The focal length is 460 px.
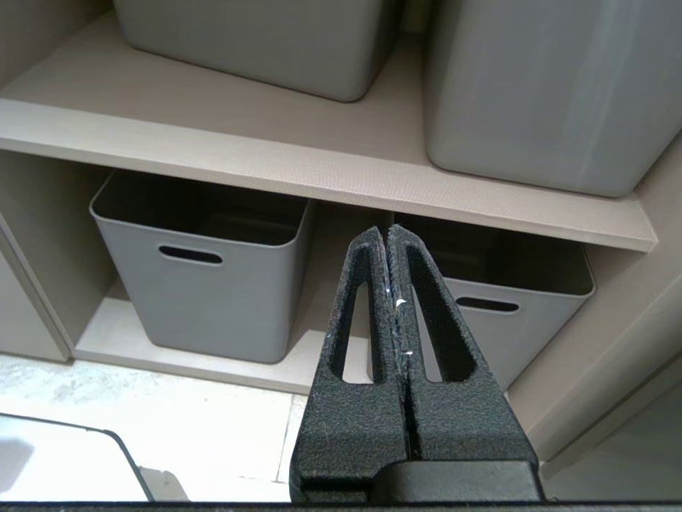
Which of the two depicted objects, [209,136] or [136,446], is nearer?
[209,136]

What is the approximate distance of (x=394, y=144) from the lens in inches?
20.72

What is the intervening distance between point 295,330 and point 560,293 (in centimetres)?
43.5

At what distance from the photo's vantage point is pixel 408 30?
2.465ft

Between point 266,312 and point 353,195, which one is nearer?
point 353,195

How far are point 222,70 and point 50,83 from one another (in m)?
0.195

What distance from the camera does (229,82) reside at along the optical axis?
0.571m

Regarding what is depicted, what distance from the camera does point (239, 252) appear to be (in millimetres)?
555

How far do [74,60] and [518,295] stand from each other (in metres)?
0.618

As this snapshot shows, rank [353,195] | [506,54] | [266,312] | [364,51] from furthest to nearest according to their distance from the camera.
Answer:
[266,312]
[364,51]
[353,195]
[506,54]

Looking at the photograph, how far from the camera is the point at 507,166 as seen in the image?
0.475 meters

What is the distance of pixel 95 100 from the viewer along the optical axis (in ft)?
1.682

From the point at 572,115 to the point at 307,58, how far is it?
0.978 feet

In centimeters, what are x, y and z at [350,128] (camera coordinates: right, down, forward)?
(1.1, -14.9, 53.5)

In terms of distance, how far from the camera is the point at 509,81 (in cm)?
40.8

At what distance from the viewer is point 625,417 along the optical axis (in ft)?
1.821

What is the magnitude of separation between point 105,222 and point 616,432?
2.215 feet

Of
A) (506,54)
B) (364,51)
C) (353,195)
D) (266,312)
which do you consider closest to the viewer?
(506,54)

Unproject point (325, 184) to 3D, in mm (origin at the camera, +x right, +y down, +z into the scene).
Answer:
(-16, -72, 463)

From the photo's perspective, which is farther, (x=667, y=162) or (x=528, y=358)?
(x=528, y=358)

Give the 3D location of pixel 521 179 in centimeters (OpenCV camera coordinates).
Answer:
(19.4, -8.2, 48.8)

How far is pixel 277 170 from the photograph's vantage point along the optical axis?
18.49 inches

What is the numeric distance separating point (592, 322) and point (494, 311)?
0.406 ft
